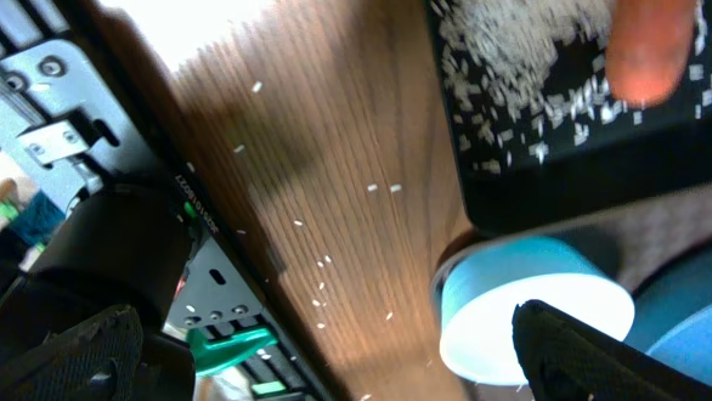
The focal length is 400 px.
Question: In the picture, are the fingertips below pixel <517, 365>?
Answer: No

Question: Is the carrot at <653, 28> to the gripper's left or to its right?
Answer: Right

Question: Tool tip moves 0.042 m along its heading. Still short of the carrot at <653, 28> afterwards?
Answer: Yes

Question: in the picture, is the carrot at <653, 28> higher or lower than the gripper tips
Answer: Higher

